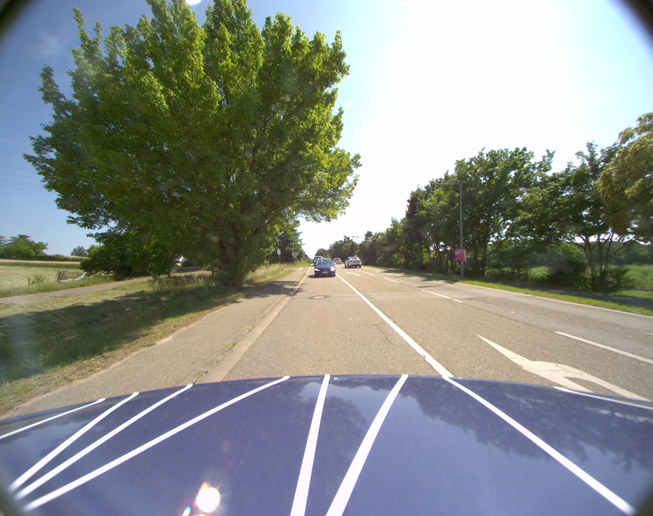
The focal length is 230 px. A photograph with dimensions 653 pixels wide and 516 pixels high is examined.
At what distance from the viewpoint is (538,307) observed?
284 inches

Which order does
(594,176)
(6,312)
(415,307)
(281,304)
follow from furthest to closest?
(6,312) > (594,176) > (281,304) > (415,307)

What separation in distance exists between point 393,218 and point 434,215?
2273 cm

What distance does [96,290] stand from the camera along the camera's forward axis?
2046 centimetres

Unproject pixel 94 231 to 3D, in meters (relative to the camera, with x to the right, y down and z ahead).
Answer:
(-10.36, -1.29, 10.20)

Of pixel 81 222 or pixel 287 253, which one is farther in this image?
pixel 287 253

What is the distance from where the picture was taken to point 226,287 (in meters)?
13.2

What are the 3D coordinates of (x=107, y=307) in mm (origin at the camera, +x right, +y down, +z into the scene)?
(-13438, 2830, 13985)

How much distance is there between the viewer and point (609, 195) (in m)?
9.22

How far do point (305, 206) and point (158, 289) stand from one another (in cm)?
1450

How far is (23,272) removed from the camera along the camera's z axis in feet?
181

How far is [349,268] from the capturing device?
33161mm

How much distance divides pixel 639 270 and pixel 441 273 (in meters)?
16.8

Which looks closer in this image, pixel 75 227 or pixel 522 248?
pixel 75 227

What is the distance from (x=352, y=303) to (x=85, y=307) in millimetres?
16998

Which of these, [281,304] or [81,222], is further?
[81,222]

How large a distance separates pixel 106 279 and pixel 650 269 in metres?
55.4

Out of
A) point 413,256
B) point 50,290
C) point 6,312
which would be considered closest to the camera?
point 6,312

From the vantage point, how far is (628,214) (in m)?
10.0

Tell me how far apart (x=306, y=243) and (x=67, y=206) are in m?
45.0

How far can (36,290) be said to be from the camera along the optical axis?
20.0 m

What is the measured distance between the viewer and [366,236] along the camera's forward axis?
64.6 metres

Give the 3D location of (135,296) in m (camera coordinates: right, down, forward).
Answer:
(-14.61, 2.72, 17.43)
